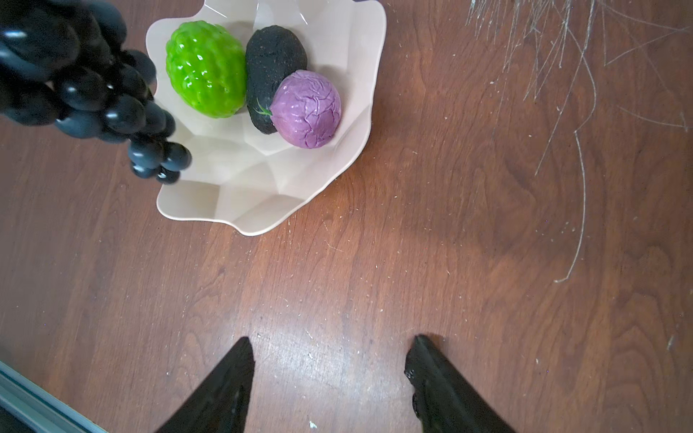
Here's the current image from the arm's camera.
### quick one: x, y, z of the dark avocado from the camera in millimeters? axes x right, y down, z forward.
(-52, -133, 217)

